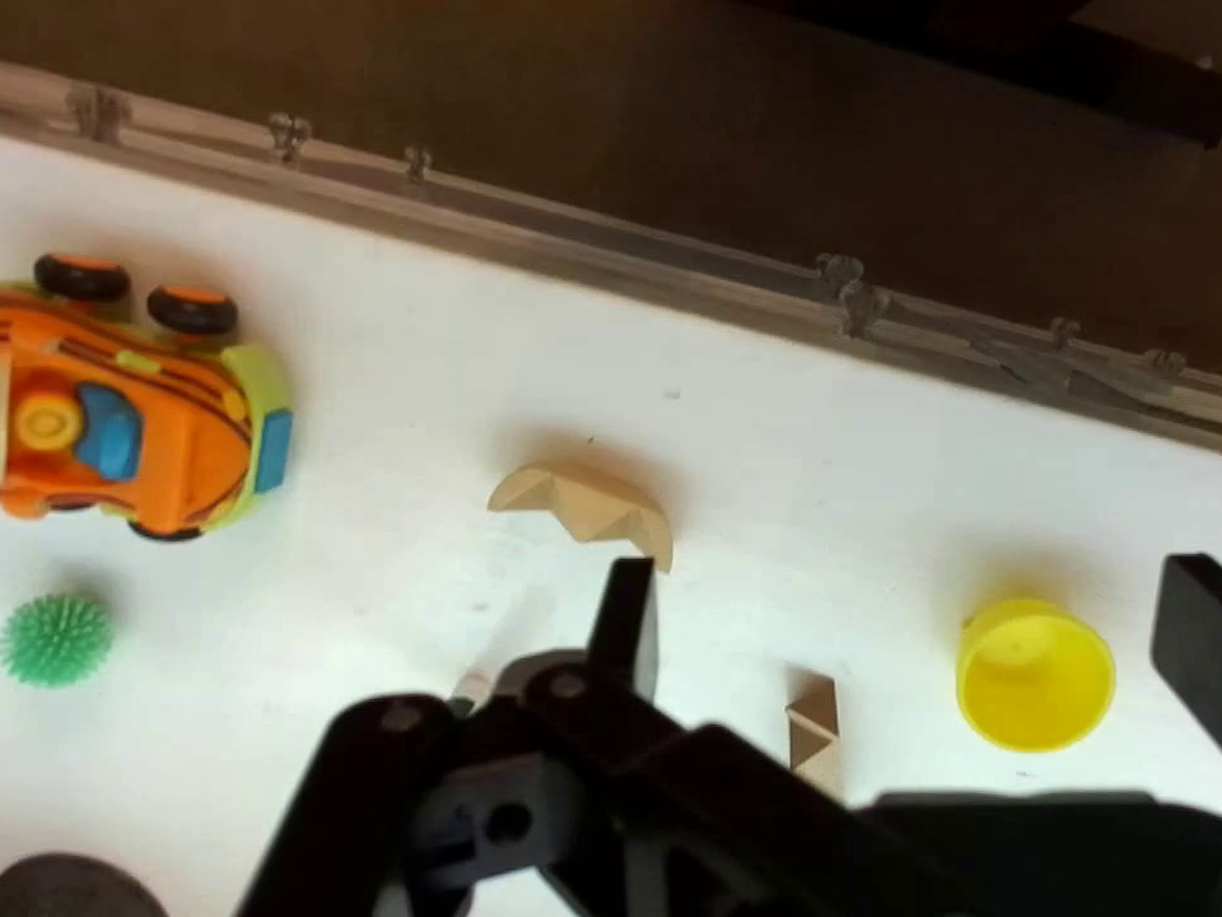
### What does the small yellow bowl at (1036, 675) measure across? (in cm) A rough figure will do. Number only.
6

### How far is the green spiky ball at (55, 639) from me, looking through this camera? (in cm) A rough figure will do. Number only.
37

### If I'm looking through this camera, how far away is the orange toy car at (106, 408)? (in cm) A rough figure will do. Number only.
33

